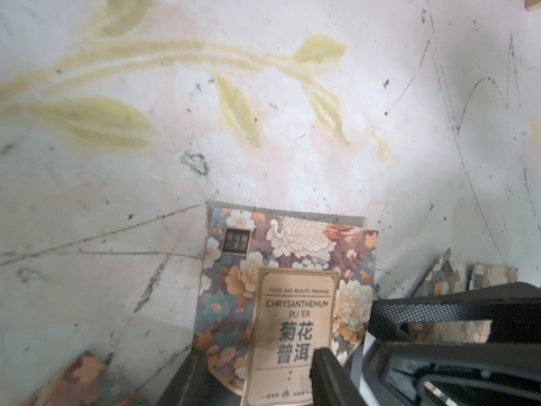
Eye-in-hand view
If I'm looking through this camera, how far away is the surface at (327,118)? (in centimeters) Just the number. 12.4
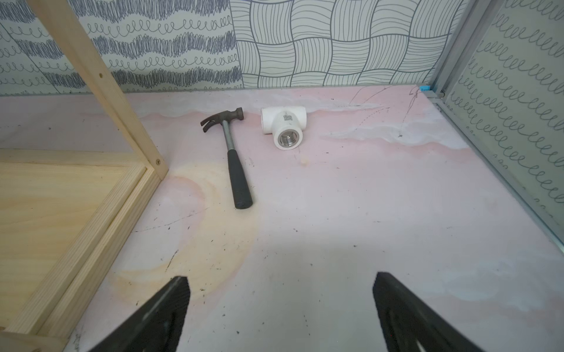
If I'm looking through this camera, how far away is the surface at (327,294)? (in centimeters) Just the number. 15.9
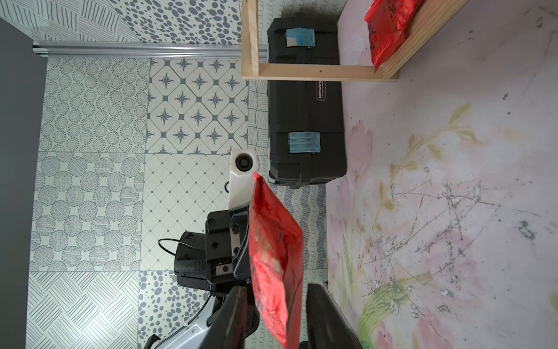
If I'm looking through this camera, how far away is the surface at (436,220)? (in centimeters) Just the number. 25.8
